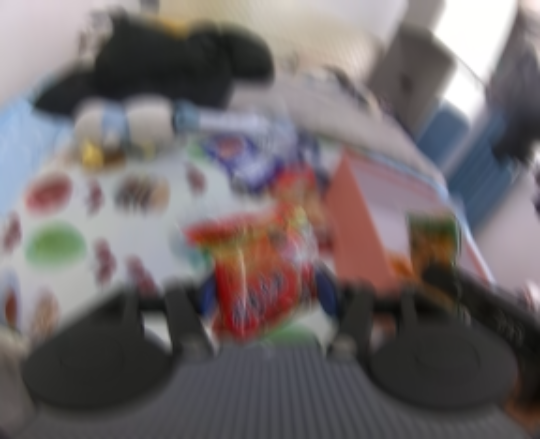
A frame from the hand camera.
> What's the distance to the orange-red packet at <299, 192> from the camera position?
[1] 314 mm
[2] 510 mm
[2] 510 mm
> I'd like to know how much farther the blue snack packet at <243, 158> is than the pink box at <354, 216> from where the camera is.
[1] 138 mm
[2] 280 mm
[1] 138 mm
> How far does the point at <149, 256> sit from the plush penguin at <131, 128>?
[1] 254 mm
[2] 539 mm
[1] 254 mm
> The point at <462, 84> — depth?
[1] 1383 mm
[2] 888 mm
[1] 1383 mm
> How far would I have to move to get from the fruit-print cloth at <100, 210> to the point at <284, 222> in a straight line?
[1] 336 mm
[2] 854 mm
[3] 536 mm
[1] 336 mm
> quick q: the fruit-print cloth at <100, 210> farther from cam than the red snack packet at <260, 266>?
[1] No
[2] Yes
[2] Yes
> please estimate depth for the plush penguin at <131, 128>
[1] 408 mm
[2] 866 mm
[1] 408 mm
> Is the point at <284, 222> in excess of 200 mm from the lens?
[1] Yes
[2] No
[2] No
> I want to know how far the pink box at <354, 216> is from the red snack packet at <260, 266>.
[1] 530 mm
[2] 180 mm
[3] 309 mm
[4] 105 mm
[3] 309 mm
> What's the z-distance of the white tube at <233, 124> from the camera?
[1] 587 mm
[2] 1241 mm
[1] 587 mm
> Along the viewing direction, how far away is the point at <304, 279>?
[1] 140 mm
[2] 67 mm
[1] 140 mm
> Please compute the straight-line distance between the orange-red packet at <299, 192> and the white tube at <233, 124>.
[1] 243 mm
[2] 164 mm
[1] 243 mm
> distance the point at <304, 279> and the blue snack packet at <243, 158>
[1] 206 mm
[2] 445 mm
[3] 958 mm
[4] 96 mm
[2] 445 mm
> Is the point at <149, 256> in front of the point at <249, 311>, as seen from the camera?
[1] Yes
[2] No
[2] No
